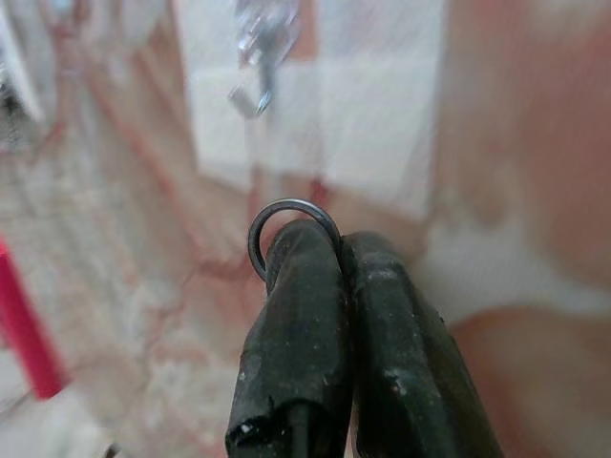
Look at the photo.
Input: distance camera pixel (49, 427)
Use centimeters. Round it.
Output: Around 94 centimeters.
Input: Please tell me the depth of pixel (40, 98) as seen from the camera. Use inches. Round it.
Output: Around 10 inches.
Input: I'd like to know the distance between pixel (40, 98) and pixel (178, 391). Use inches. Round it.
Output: Around 9 inches.
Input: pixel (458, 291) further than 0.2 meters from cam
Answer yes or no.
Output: No.
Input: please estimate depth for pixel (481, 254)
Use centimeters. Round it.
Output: Around 10 centimeters.
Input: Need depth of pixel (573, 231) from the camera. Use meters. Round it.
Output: Around 0.08 meters.
